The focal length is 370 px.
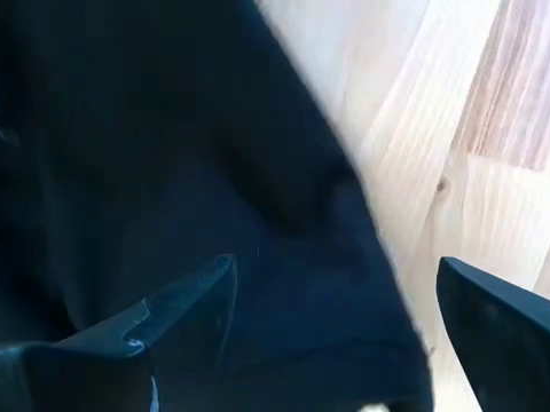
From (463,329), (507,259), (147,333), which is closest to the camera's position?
(147,333)

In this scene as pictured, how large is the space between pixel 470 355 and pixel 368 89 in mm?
107

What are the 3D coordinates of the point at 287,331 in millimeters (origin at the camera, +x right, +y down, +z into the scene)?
(5, 53, 157)

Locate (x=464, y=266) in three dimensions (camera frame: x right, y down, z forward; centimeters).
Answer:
(5.0, 1.6, 9.4)

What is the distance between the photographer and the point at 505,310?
71 millimetres

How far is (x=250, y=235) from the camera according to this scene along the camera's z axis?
0.164 metres

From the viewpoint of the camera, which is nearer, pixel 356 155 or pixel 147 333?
pixel 147 333

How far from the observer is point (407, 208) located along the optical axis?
0.151m

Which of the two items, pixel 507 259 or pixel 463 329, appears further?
pixel 507 259

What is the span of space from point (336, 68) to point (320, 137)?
0.098ft

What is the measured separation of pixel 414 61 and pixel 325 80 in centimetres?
3.6

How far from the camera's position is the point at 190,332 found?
0.075 meters

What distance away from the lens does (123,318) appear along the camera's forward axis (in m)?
0.069

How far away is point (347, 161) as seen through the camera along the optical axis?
0.155 metres

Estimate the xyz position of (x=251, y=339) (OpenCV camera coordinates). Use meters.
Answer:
(-0.010, 0.057, 0.159)

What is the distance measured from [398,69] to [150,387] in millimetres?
141

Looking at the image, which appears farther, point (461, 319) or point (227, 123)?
point (227, 123)

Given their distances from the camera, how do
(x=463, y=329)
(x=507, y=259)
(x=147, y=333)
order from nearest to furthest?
(x=147, y=333) < (x=463, y=329) < (x=507, y=259)

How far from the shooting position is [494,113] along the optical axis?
140 mm

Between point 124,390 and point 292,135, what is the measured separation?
12.1 cm

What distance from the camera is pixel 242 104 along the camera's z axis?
158 mm

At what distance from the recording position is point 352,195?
15.5 centimetres
